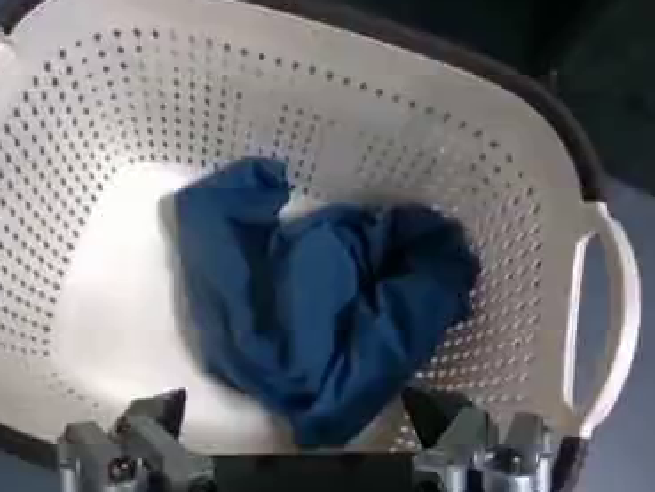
camera range to the cloth at (x=318, y=313): 45.9 cm.
lens-to-surface at (x=173, y=157) distance: 55.9 cm.
the surface at (x=139, y=29) depth estimate: 42.0 cm.
the surface at (x=205, y=162) depth: 56.0 cm.
